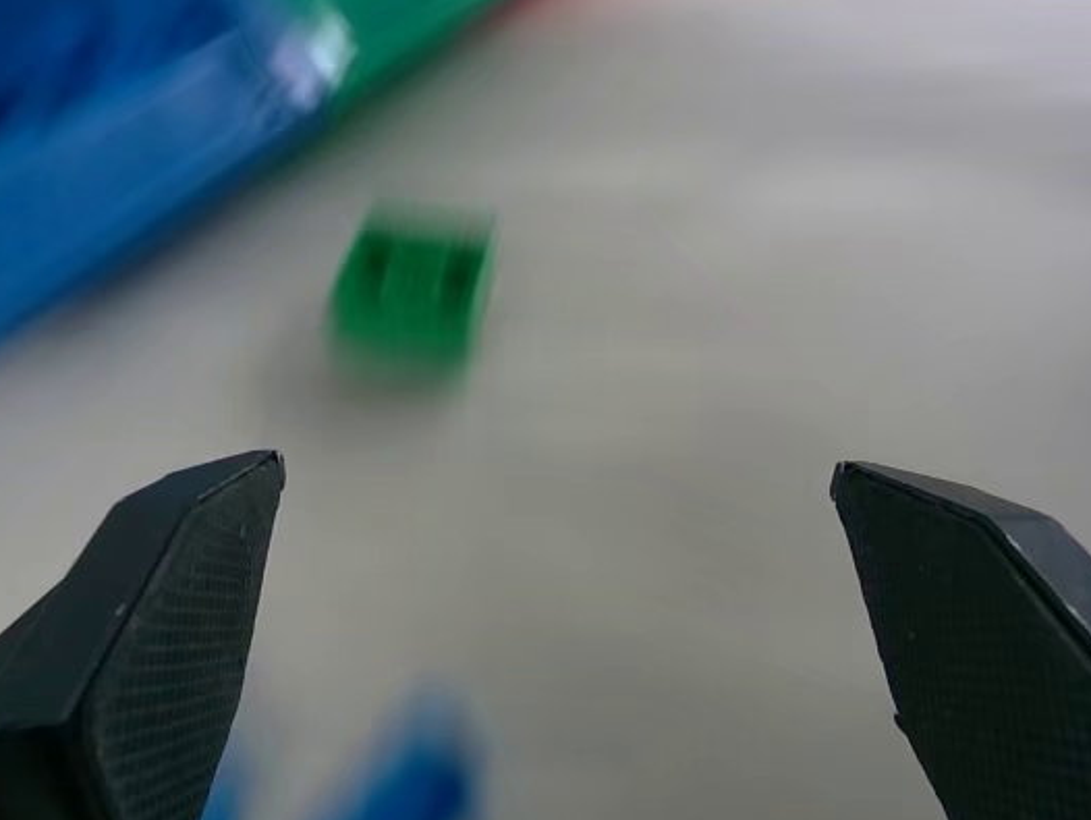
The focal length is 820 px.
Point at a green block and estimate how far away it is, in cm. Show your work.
Location: (413, 283)
Endpoints: (337, 284), (486, 292)
Size in pixels = √((486 - 337)² + (292 - 284)²) = 149 px
Physical size ≈ 3.6 cm
Depth = focal length · physical size / size in pixels = 820 · 3.6 / 149 = 19.8 cm
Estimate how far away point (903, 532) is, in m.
0.086
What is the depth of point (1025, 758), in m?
0.066
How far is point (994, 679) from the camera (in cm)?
7.0
